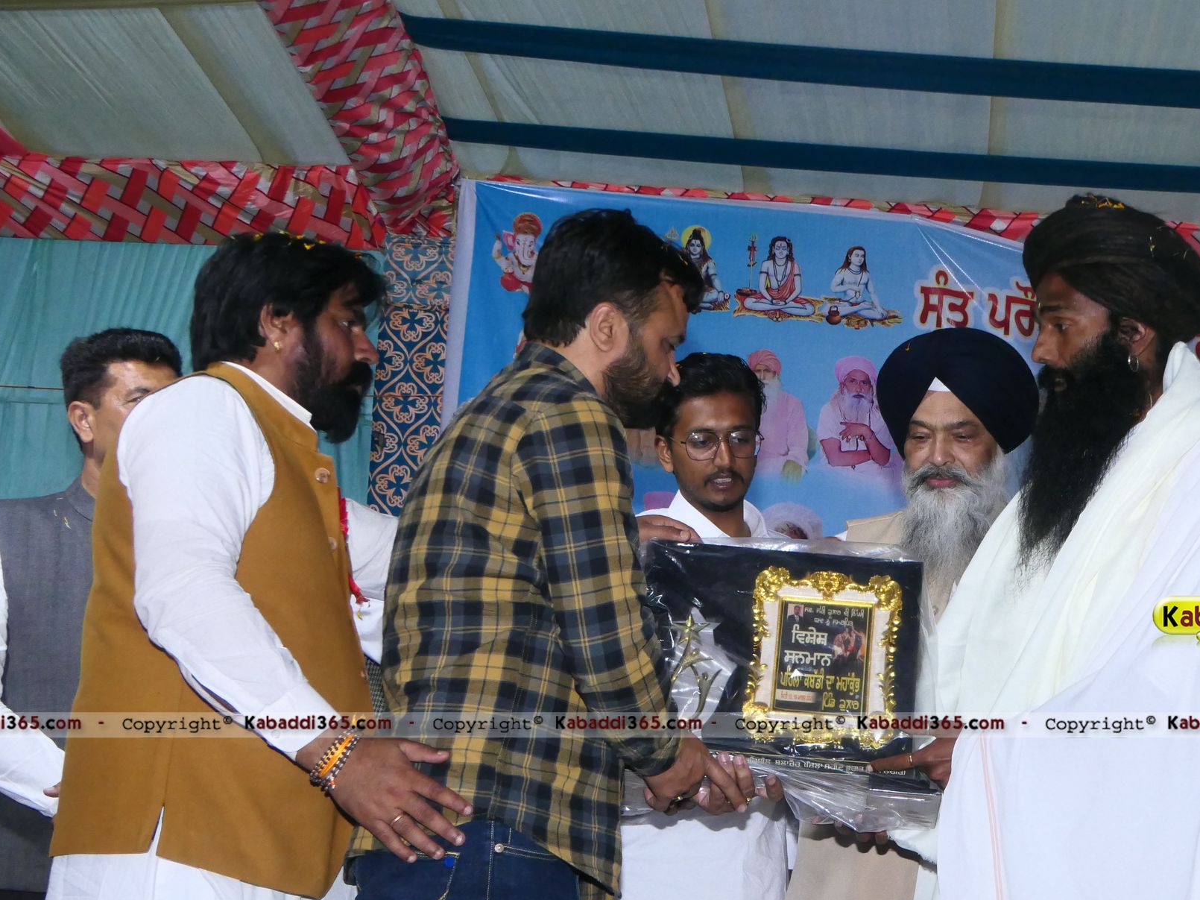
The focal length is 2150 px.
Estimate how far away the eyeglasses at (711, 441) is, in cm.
348.5
